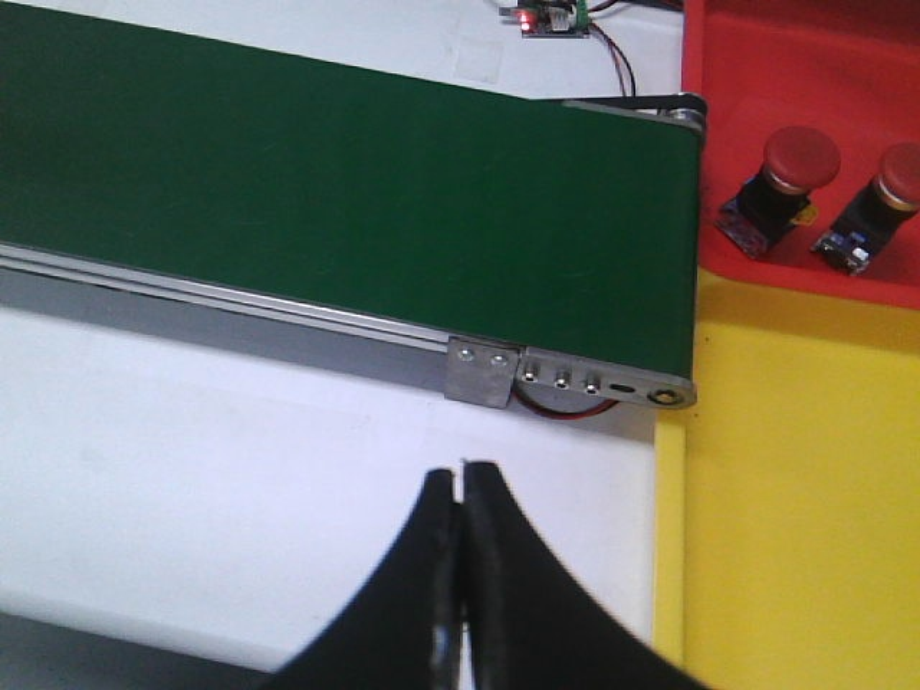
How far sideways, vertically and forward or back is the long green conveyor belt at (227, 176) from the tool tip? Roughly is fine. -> Move the gripper 12 centimeters left, 2 centimeters up and 26 centimeters forward.
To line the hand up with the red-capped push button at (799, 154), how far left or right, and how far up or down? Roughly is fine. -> 17 centimeters right and 3 centimeters up.
